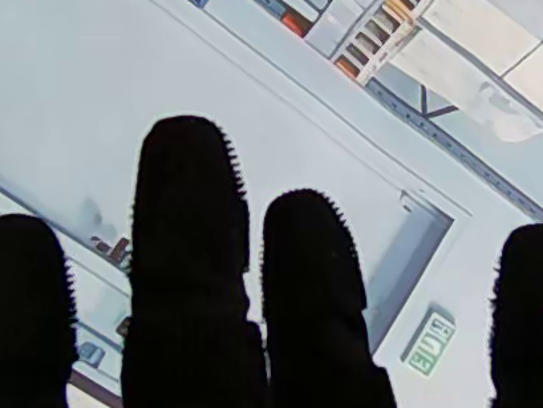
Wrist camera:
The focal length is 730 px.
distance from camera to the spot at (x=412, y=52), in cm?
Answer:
Somewhere near 53.3 centimetres.
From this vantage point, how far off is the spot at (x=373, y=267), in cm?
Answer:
The depth is 51.3 centimetres.
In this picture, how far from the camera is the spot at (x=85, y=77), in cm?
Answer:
The depth is 47.6 centimetres.
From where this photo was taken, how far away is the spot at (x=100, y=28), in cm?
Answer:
Depth: 48.0 centimetres.
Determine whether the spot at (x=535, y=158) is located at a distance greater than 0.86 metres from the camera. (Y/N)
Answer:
N
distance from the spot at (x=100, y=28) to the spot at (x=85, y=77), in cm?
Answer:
Looks like 3.4 centimetres.
